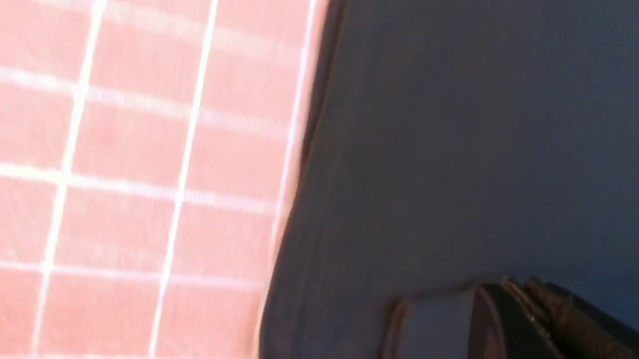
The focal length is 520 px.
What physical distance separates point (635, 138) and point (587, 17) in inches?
2.78

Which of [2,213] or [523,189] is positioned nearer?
[2,213]

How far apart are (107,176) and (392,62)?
14.4 cm

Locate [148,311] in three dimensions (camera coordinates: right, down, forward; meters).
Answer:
(-0.075, 0.058, 0.227)

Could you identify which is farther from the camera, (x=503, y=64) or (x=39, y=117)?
(x=503, y=64)

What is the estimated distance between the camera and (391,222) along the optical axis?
0.861 feet

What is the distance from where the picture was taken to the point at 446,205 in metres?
0.268

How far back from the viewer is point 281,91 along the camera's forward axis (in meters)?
0.246

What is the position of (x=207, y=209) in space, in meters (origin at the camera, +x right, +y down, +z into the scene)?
(-0.051, 0.013, 0.234)

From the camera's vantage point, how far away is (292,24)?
24.8 cm

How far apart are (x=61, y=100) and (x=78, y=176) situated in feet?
0.103

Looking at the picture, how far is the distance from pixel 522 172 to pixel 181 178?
174mm

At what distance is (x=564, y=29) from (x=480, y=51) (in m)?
0.049

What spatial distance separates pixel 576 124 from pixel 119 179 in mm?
231

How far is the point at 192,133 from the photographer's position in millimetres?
231

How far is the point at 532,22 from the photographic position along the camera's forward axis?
10.78 inches

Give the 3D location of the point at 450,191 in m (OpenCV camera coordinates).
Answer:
(0.068, 0.006, 0.268)

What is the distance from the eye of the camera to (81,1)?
0.708 ft

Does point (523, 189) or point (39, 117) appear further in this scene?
point (523, 189)

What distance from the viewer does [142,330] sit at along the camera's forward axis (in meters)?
0.227

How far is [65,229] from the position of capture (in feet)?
0.699
